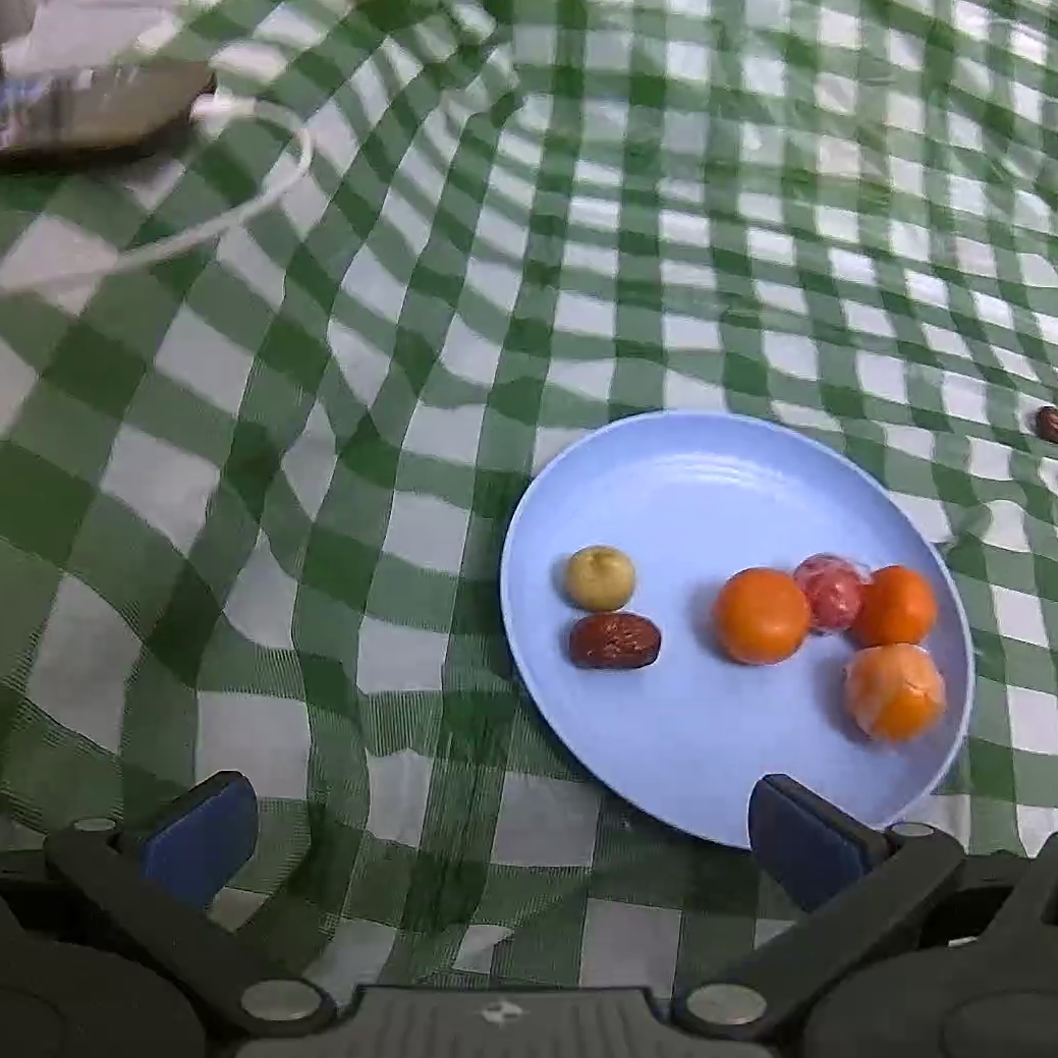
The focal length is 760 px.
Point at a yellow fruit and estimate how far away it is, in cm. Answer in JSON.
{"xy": [600, 576], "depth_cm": 28.2}
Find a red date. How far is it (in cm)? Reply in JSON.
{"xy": [615, 639], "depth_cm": 27.1}
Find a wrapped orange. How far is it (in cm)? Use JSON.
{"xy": [894, 690], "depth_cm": 25.3}
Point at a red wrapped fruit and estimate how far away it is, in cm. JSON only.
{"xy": [831, 593], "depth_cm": 28.1}
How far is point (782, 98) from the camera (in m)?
0.458
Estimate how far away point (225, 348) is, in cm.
23.1
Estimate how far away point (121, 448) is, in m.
0.182
